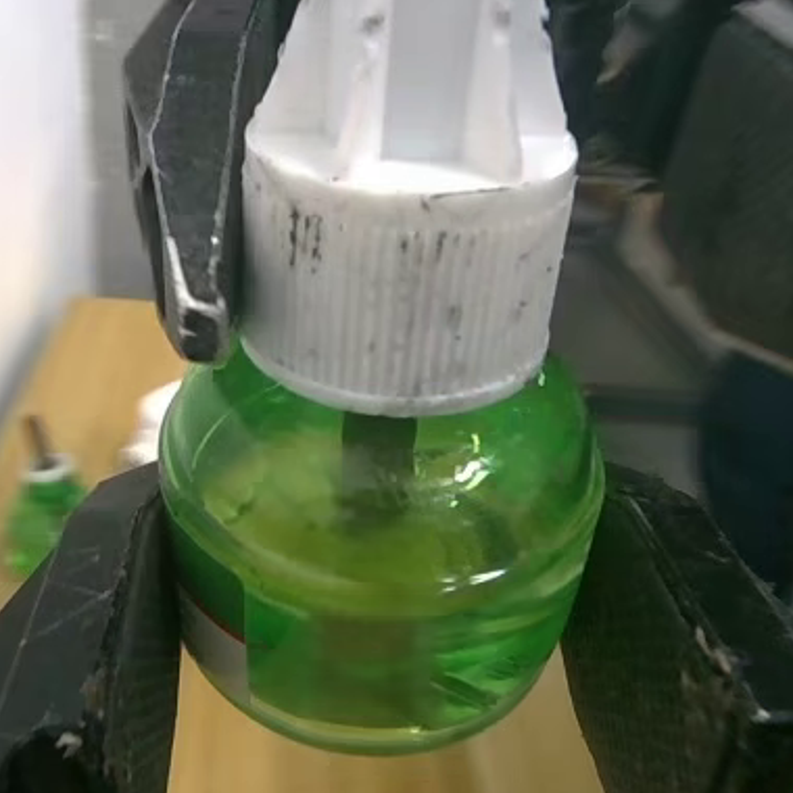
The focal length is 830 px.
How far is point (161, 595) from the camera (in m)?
0.07
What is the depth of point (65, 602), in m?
0.07
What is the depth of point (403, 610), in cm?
6.7
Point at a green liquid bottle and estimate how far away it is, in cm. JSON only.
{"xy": [382, 570], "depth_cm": 6.6}
